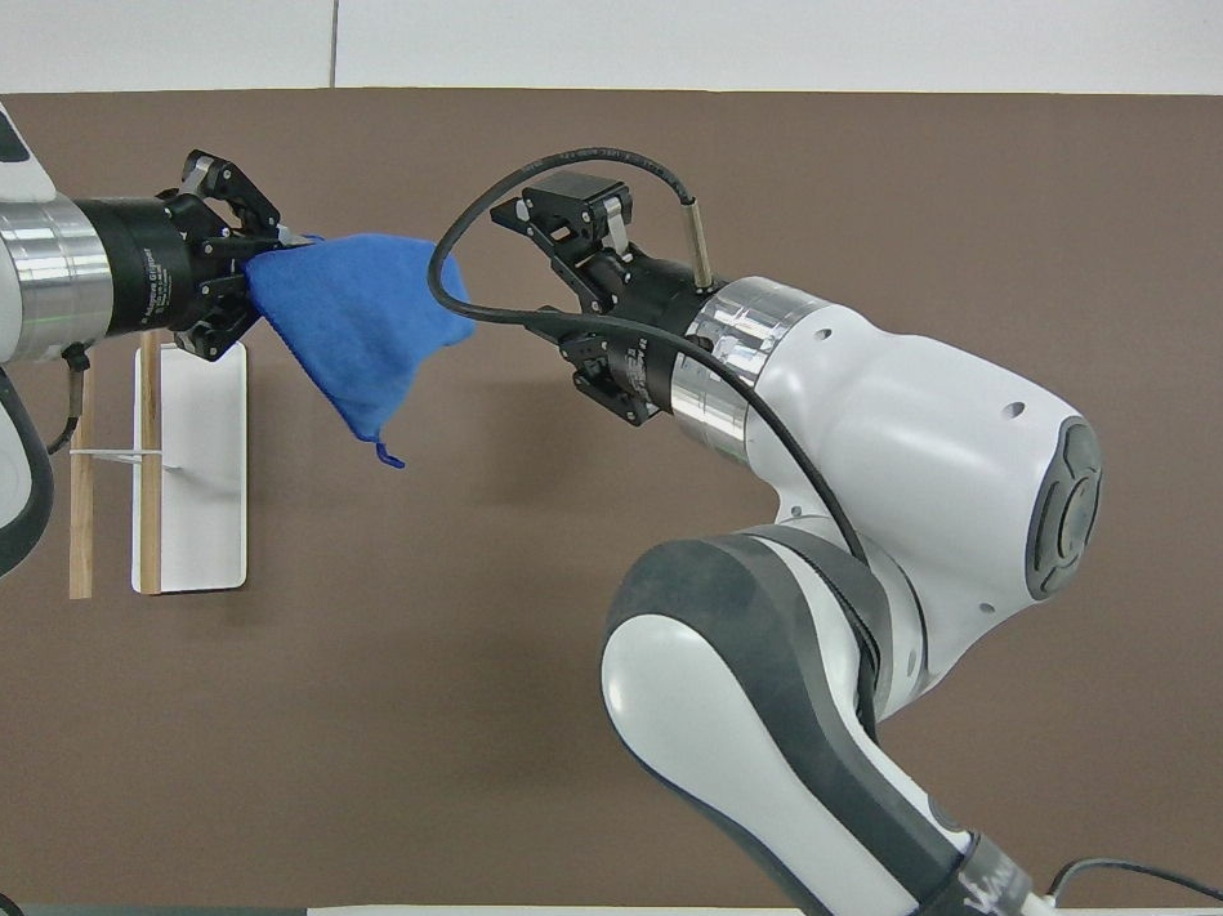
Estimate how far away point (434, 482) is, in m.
0.85
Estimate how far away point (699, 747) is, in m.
0.30
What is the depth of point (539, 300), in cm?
87.7
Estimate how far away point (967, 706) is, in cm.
83.6
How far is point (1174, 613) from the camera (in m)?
0.84
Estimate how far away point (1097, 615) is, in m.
0.84
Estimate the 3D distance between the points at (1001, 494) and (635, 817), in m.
0.62
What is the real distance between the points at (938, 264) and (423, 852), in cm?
74.9
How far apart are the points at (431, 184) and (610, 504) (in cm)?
37.1
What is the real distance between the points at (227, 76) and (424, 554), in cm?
53.8
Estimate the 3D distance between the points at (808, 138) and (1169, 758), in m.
0.69
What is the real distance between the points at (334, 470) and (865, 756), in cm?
69.3
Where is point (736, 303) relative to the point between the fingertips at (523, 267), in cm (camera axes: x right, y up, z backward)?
12.3, -4.8, 14.1
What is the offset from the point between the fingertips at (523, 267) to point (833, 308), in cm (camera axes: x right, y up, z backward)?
16.6, -5.1, 14.5
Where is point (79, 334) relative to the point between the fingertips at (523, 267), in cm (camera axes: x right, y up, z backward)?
-20.0, -5.5, 10.0
